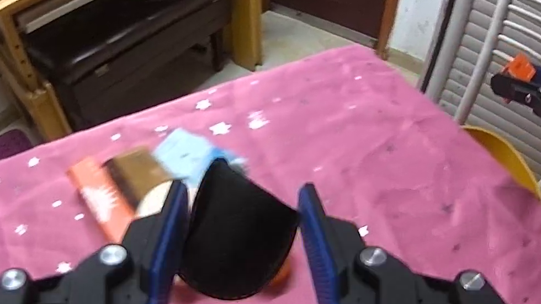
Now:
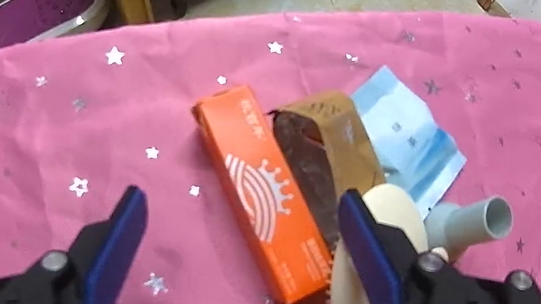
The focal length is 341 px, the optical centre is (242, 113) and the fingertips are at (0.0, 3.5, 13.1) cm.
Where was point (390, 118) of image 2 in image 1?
[180, 153]
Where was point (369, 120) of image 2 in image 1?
[166, 158]
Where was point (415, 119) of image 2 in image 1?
[199, 148]
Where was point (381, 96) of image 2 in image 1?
[175, 144]
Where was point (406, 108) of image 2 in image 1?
[192, 144]
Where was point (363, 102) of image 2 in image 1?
[163, 150]
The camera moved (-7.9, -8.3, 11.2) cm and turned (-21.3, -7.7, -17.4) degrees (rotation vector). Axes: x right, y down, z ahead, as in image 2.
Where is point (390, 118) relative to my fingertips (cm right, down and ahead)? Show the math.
Match in image 1: (180, 153)
Lens distortion: too large to triangulate
Depth by eye ~ 16.1 cm
Right of the camera ~ 7.5 cm
Down from the camera ~ 0.3 cm
Offset = (right, down, depth) - fingertips = (7.5, 0.3, 16.1) - (0.0, 3.5, 13.1) = (7.5, -3.2, 3.0) cm
If I closed now, would that point be between the fingertips? no
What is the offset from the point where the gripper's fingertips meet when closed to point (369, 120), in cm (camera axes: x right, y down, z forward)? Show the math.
Match in image 1: (166, 158)
Lens distortion: small
With the camera's turn undone = (166, 158) rotated by (21.3, 7.7, 17.4) degrees = (221, 13)
Shift in x = 221 - 369 = -148 px
Pixels from centre = 221 - 242 = -21 px
Depth = (focal length * move right - pixels from centre * move ahead) / shift = (341 * (-7.9) - (-21) * 11.2) / (-148) = (-2693.9 - (-235.2)) / (-148) = -2458.7 / (-148) = 16.6 cm
Right of the camera ~ 6.5 cm
Down from the camera ~ 0.4 cm
Offset = (right, down, depth) - fingertips = (6.5, 0.4, 16.6) - (0.0, 3.5, 13.1) = (6.5, -3.1, 3.5) cm
If I closed now, would that point be between the fingertips? no
